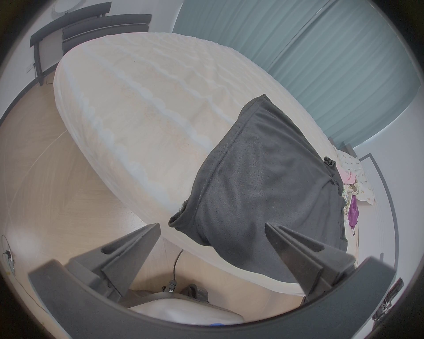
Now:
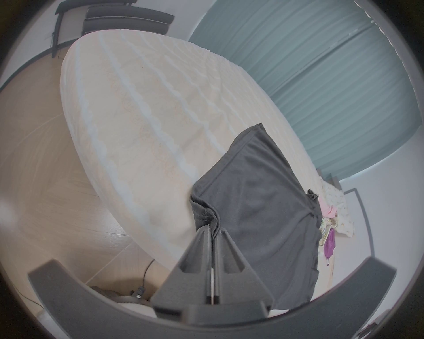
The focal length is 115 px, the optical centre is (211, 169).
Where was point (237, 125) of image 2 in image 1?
[241, 97]
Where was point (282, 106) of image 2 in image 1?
[282, 79]
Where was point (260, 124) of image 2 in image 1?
[264, 95]
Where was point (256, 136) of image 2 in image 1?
[262, 107]
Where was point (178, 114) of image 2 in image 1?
[179, 93]
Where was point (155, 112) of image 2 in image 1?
[156, 94]
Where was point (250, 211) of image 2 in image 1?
[273, 176]
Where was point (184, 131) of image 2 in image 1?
[189, 106]
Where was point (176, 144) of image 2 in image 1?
[183, 118]
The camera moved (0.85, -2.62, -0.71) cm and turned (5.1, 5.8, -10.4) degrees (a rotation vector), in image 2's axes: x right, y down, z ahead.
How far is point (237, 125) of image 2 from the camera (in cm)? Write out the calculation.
Match in image 1: (241, 97)
Lens distortion: too large to triangulate
Estimated depth ≈ 27.0 cm
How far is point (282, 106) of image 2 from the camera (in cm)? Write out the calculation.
Match in image 1: (282, 79)
Lens distortion: too large to triangulate
Estimated depth ≈ 125.4 cm
